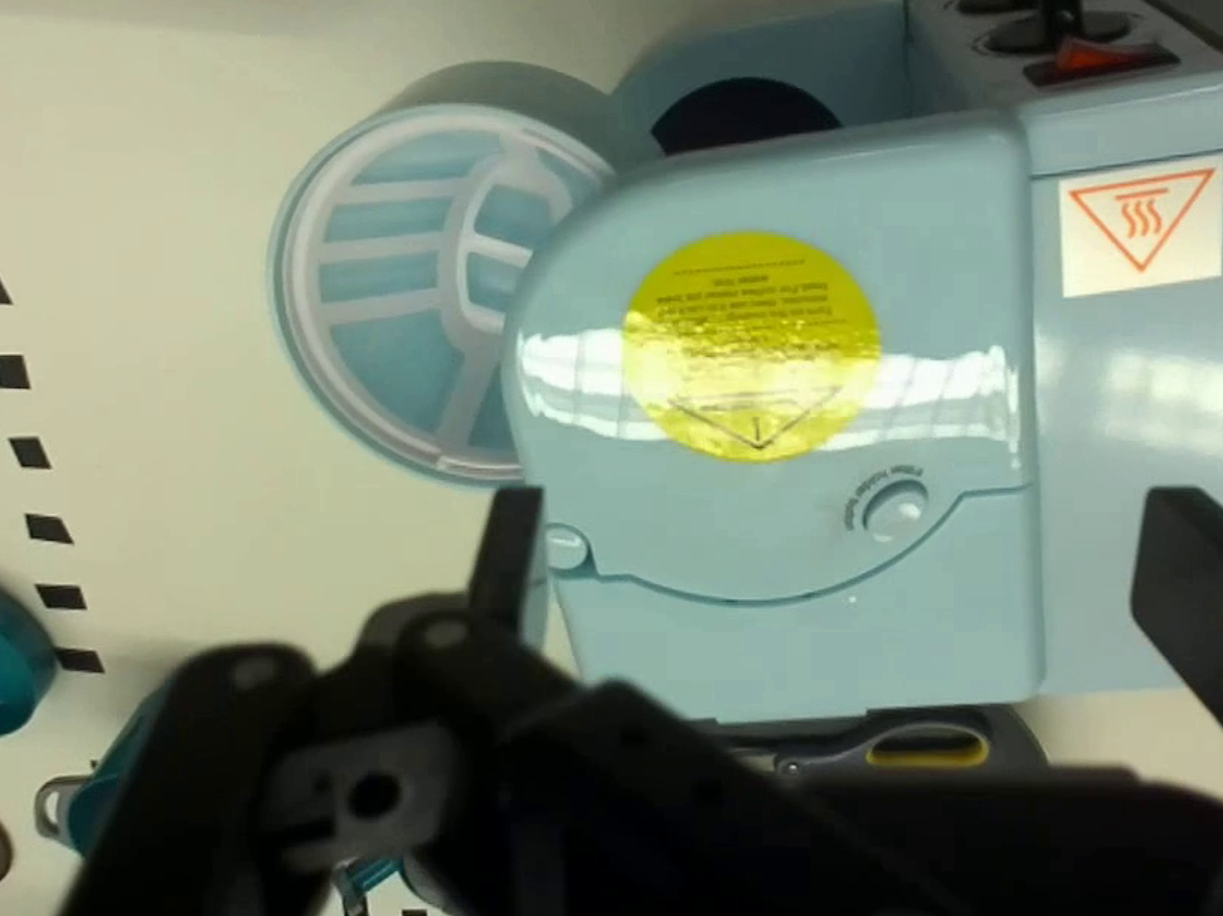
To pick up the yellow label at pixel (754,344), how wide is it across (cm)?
6.5cm.
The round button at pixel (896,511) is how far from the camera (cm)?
29.2cm.
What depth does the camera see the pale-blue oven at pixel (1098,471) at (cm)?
29.0cm.
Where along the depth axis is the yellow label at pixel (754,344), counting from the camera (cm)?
27.7cm.
